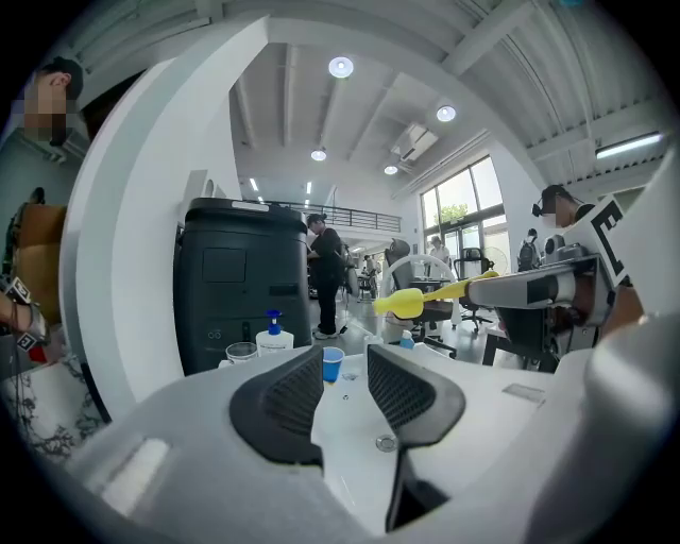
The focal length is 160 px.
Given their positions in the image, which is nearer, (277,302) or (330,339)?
(277,302)

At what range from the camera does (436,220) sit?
17.096 feet

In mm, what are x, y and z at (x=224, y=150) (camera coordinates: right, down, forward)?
(-1842, -1815, 1842)

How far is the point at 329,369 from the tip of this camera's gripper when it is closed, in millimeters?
347

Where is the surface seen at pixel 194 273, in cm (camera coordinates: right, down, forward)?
(-51.5, 2.7, 44.4)

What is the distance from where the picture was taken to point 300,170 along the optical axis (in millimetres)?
5123

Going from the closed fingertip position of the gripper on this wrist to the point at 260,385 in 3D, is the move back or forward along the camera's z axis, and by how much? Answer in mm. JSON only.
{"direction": "back", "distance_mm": 56}

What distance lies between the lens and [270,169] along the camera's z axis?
189.17 inches

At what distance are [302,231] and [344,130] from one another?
5.257 m

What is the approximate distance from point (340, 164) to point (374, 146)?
140.7cm

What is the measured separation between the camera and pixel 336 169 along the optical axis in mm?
5455

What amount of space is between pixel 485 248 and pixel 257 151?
772.5 cm

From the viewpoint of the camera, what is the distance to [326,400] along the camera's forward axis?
0.319 meters

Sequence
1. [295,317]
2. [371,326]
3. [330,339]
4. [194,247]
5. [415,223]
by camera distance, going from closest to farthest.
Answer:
1. [194,247]
2. [295,317]
3. [330,339]
4. [371,326]
5. [415,223]

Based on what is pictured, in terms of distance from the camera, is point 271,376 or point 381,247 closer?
point 271,376

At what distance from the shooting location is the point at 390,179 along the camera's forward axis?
608.0 centimetres

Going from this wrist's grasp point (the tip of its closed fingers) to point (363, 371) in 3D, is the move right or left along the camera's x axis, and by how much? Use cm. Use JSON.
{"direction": "right", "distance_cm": 5.5}

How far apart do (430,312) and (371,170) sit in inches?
245.31

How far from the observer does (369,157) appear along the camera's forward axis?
5.307m

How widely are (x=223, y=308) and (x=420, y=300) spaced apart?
1.991ft

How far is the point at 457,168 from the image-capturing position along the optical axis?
382.1 cm

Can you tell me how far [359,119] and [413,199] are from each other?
3633 millimetres

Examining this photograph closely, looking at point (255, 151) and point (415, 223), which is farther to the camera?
point (415, 223)

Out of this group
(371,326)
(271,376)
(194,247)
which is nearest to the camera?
(271,376)

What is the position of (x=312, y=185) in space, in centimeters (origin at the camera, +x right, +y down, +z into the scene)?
(-110.1, -301.1, 556.0)

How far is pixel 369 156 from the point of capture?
17.150ft

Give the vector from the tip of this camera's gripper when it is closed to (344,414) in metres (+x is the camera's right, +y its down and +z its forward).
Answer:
(-0.003, 0.275, 0.168)
